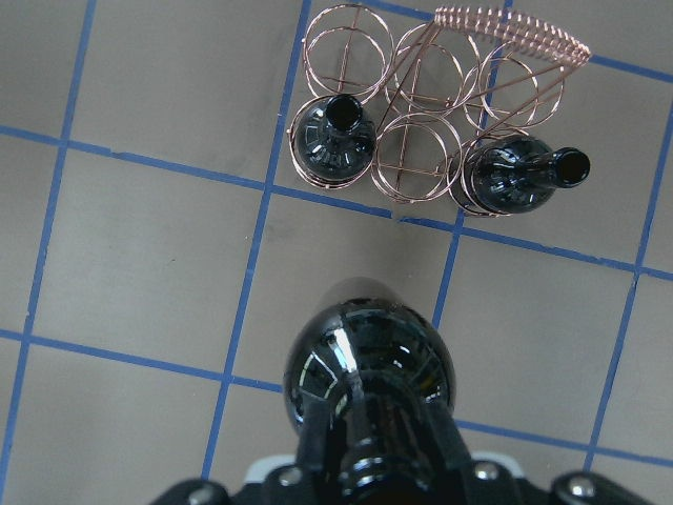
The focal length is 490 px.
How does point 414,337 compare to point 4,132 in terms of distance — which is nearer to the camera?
point 414,337

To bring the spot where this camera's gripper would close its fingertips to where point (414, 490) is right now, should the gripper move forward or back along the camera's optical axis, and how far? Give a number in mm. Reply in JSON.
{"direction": "back", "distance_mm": 49}

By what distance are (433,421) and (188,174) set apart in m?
0.505

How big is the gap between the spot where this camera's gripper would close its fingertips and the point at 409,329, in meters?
0.056

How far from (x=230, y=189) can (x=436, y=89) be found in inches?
10.86

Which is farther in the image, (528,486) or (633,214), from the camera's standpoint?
(633,214)

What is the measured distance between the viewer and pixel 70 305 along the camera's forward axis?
585 millimetres

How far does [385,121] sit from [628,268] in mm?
359

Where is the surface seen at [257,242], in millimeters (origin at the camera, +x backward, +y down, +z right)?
(-590, -8, -104)

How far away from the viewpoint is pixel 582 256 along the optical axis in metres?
0.609

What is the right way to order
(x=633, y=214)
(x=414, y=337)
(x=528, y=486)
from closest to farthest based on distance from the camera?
(x=528, y=486)
(x=414, y=337)
(x=633, y=214)

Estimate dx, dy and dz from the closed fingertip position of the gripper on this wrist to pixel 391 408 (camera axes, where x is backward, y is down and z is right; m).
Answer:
(0.010, -0.011, 0.004)

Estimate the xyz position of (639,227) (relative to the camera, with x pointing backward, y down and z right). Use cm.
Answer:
(-61.0, -2.7, 37.4)

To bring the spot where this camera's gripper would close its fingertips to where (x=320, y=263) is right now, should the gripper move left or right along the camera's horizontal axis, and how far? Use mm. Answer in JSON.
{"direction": "left", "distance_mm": 39}

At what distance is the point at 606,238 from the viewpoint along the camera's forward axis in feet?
1.999

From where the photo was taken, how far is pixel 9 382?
0.589 m

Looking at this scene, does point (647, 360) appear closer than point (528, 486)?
No

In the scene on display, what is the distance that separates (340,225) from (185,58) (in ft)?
0.878

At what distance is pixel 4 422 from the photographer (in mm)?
592

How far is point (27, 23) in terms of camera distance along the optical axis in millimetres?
559

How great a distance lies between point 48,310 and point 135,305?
10.3cm

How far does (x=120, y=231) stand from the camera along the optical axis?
0.581 meters

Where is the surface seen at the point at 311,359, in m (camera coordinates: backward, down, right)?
(-0.202, 0.046, -0.013)

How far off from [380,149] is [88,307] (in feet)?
1.313

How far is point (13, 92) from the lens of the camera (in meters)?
0.564

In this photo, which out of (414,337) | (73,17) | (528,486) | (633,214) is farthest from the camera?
(633,214)

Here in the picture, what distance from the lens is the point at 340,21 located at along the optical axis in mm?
576
